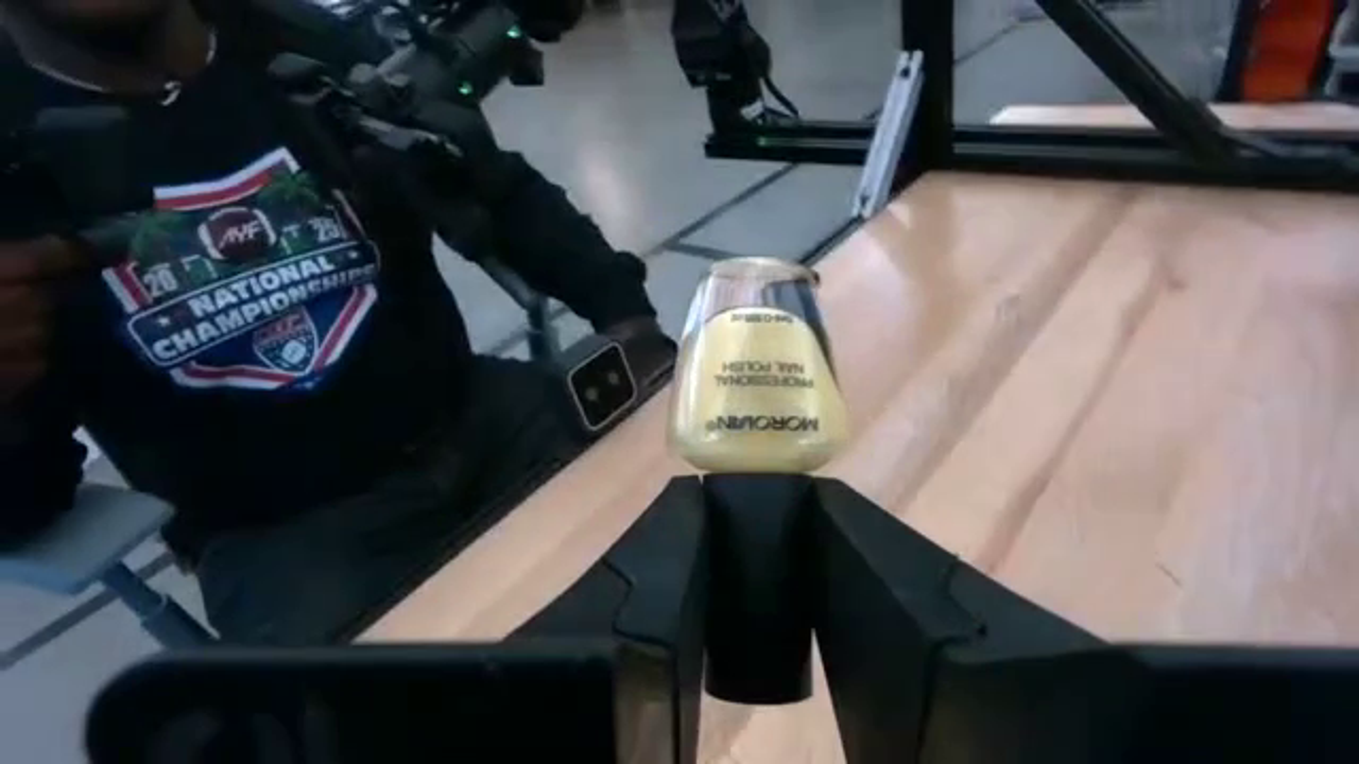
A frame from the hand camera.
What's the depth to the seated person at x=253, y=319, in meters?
about 0.469 m

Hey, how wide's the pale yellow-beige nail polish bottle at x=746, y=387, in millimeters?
about 23 mm

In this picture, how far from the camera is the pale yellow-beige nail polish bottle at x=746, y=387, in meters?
about 0.098 m

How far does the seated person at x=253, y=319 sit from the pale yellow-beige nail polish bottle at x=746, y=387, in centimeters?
about 48.2 cm

